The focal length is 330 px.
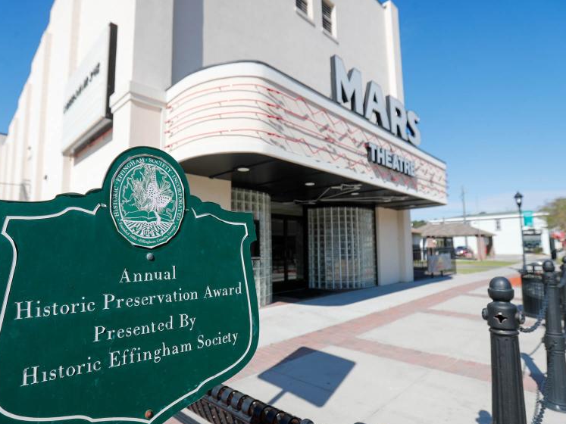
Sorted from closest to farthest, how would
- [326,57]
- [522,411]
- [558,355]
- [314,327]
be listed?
[522,411] → [558,355] → [314,327] → [326,57]

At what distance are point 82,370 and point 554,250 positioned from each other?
3257 cm

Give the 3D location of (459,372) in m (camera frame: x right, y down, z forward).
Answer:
(2.46, 2.26, 4.83)

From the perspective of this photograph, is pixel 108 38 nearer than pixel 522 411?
No

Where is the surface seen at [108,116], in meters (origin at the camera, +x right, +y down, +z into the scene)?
(-4.26, -2.33, 7.77)

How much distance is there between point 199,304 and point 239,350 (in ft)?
1.42

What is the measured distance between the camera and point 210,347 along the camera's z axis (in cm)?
197

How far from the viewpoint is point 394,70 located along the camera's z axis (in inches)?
676

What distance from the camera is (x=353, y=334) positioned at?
6782mm

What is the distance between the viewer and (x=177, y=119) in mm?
6964

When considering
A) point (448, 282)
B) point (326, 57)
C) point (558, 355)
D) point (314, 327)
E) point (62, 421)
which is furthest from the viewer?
point (448, 282)

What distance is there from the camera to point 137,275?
1714mm

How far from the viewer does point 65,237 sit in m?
1.52

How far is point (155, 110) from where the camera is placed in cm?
729

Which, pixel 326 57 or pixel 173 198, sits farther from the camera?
pixel 326 57

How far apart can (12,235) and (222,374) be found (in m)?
1.37

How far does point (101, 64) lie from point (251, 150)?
16.7 feet

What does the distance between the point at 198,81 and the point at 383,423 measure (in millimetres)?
6369

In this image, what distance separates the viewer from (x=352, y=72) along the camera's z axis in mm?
13372

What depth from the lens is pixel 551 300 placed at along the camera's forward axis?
14.1ft

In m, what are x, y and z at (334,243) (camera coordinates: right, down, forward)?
(2.07, 1.30, 13.81)

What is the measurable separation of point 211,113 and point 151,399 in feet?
18.3

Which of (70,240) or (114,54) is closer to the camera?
(70,240)
